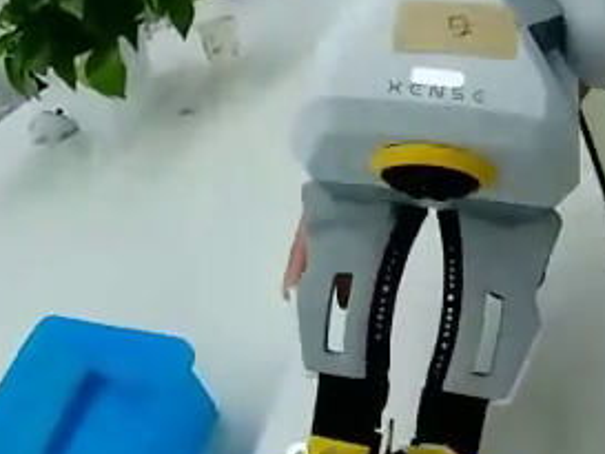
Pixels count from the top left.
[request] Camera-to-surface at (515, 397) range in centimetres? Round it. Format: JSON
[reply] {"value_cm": 21}
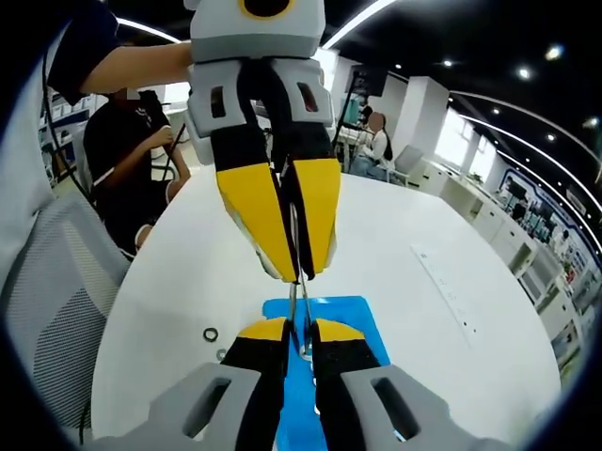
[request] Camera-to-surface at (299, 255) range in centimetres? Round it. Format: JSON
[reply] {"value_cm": 8}
